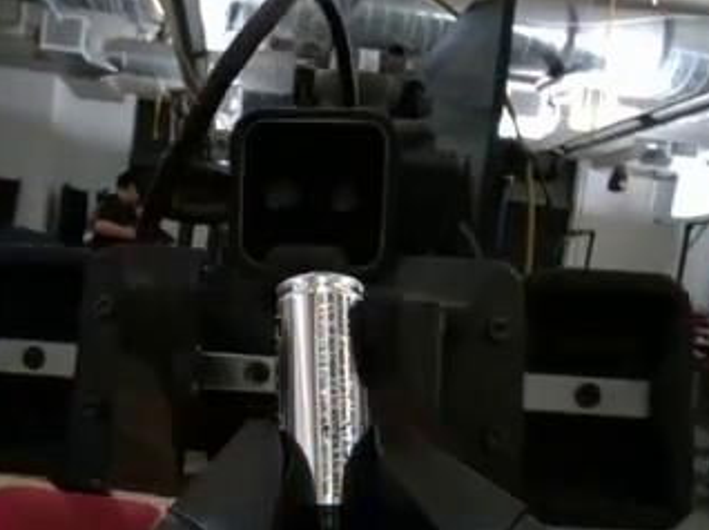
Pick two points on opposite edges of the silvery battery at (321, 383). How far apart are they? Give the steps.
Actual size ~ 3.5 cm
Edge pixels: (318, 274), (326, 503)
Apparent size = sqrt((326 - 318)**2 + (503 - 274)**2) = 229 px
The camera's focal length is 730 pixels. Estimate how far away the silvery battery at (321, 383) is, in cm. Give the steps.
Depth = focal length * actual size / apparent size = 730 * 3.5 / 229 = 11.2 cm
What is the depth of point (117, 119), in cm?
532.6
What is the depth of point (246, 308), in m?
0.204
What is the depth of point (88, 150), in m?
5.321
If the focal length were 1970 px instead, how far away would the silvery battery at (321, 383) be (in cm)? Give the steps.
Depth = focal length * actual size / apparent size = 1970 * 3.5 / 229 = 30.1 cm
